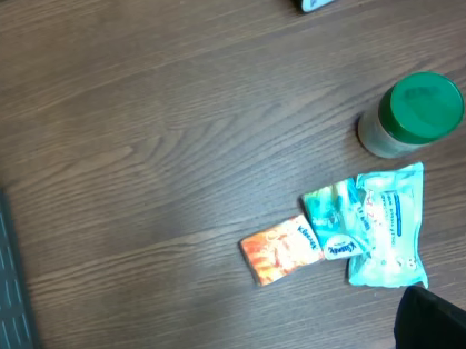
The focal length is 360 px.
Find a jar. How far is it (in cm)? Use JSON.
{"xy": [416, 115], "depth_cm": 33.2}
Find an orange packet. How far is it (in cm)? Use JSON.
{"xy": [283, 248], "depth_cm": 37.4}
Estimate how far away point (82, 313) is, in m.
0.41
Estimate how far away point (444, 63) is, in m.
0.42
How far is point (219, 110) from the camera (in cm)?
43.9
